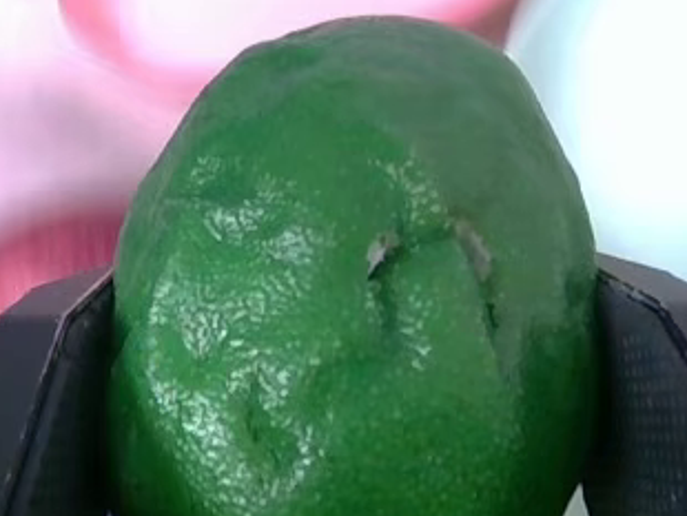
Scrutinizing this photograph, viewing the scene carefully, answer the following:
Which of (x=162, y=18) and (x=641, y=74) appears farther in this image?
(x=162, y=18)

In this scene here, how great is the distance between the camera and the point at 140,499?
75 mm

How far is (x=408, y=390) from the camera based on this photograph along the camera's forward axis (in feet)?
0.234

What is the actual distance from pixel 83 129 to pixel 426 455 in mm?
245

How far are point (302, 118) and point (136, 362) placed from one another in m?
0.026

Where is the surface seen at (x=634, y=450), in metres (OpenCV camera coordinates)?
(0.026, 0.017, 0.083)

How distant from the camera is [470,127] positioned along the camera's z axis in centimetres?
8.4

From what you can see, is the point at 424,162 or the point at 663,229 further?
the point at 663,229

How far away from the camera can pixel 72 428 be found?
0.073 meters

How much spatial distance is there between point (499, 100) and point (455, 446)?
0.037 m

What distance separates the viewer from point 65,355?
7.5 cm

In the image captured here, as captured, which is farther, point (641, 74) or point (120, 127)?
point (120, 127)

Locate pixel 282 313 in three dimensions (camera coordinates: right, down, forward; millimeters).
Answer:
(-5, 5, 72)

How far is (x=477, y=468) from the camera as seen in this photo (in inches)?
2.88

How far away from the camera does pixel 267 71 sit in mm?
87

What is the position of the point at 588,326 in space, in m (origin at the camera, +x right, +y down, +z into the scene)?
(0.023, 0.007, 0.087)

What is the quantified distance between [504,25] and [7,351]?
213mm

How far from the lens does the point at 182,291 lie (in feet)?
0.246

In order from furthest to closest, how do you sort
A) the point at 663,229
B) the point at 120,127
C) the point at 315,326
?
1. the point at 120,127
2. the point at 663,229
3. the point at 315,326

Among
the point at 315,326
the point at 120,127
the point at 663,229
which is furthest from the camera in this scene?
the point at 120,127

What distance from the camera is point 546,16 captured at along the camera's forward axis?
0.762 feet

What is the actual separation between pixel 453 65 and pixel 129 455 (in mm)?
50

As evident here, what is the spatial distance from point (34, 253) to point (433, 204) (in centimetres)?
12.8
